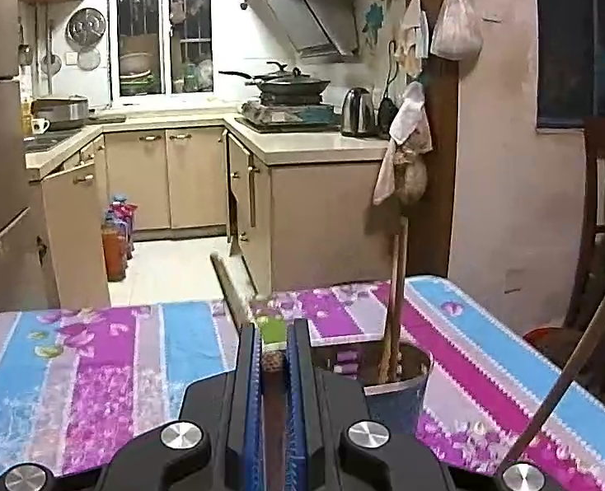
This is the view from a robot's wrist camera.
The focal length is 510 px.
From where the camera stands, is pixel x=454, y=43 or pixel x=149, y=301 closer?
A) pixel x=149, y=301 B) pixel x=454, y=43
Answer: B)
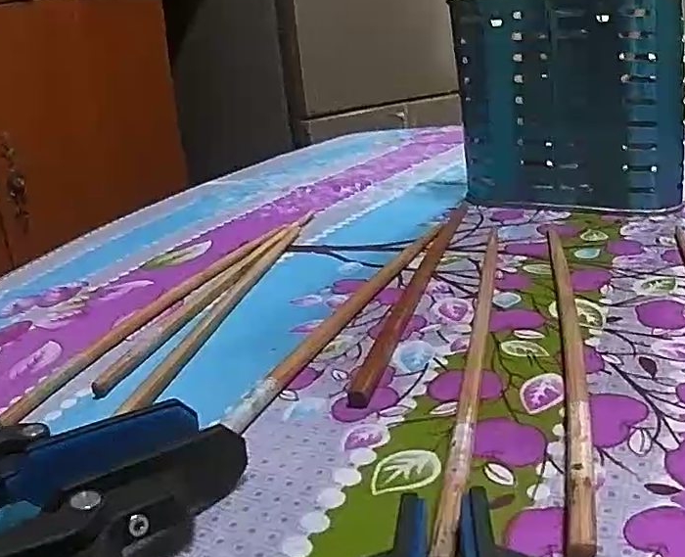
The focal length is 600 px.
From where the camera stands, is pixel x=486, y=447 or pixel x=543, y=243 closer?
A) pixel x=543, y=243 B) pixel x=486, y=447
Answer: B)
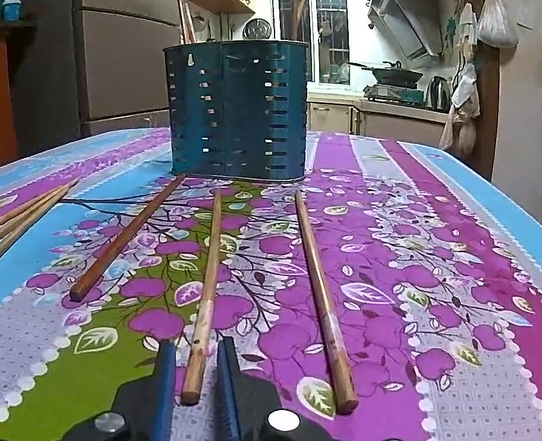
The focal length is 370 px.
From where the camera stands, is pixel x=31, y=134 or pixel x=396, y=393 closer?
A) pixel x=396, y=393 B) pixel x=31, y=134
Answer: A)
